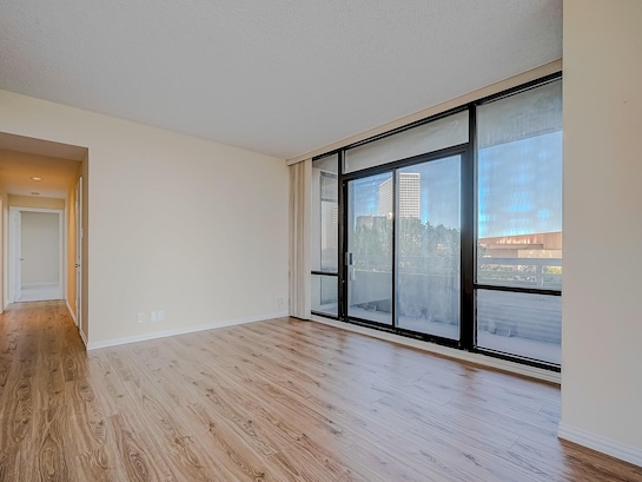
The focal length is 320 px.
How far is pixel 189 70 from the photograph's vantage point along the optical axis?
2.81m

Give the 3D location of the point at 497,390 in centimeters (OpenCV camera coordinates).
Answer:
(150, 128, 278)

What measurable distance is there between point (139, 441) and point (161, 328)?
99.2 inches

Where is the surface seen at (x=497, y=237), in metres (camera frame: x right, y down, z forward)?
(1.81, -0.04, 3.37)

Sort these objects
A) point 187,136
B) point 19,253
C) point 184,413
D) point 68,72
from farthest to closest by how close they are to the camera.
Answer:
1. point 19,253
2. point 187,136
3. point 68,72
4. point 184,413

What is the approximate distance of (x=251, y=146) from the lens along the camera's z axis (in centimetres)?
504

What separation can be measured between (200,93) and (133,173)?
1.58 meters

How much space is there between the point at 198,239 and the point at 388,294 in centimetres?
286

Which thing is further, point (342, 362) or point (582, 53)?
point (342, 362)

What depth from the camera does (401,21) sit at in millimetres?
2321

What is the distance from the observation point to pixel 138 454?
182 cm

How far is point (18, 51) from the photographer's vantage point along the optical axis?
8.14 ft

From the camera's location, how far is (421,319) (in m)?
3.99

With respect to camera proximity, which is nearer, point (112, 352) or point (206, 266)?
point (112, 352)

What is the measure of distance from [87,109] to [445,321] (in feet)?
16.0

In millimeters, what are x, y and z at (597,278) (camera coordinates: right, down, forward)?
(1678, 230, 2016)

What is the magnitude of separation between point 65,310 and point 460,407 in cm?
718

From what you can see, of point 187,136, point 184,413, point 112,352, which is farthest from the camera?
point 187,136

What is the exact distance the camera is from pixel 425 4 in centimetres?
216

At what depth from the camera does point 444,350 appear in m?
3.69

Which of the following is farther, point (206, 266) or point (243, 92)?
point (206, 266)

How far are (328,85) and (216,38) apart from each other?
1.17 m

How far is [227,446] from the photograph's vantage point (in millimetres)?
1930
